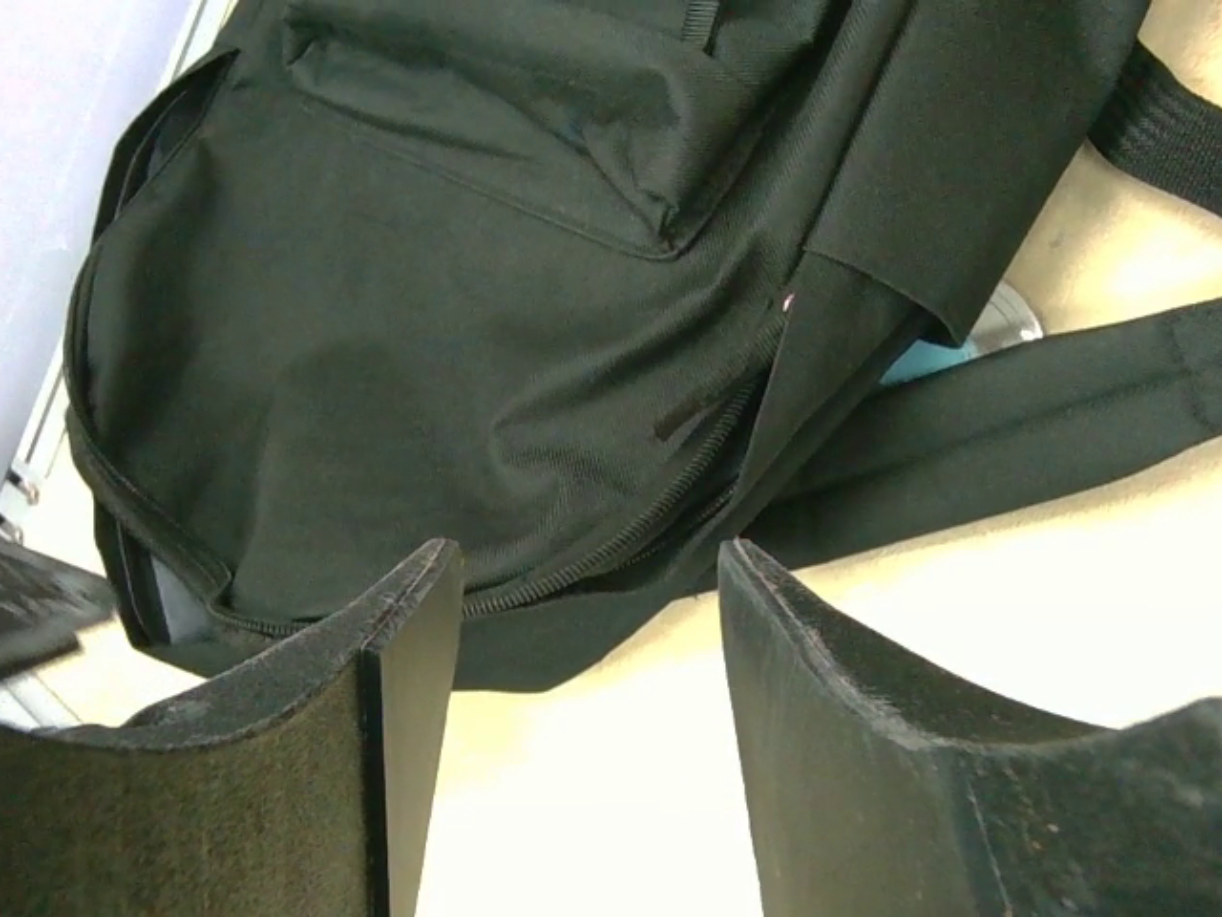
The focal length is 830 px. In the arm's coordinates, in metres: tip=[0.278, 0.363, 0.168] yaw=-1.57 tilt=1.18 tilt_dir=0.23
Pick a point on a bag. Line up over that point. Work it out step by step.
Bag: at (529, 256)
Where the gripper would land: (811, 605)
Gap right in the image ~ -0.068 m
Gap up in the image ~ 0.112 m
Image right, in the arm's axes = (cos(yaw), sin(yaw)) = (cos(-1.57), sin(-1.57)) = (0.001, -1.000)
Image up, in the arm's axes = (-sin(yaw), cos(yaw)) = (1.000, 0.001)
Move = gap right * image right + gap up * image up = -0.068 * (0.001, -1.000) + 0.112 * (1.000, 0.001) = (0.112, 0.068) m
Target = tip + move = (0.278, 0.363) + (0.112, 0.068) = (0.390, 0.431) m
Length of the move = sqrt(0.112**2 + 0.068**2) = 0.131 m
Lined up before the move (within 0.02 m)? 0.131 >= 0.02, so no
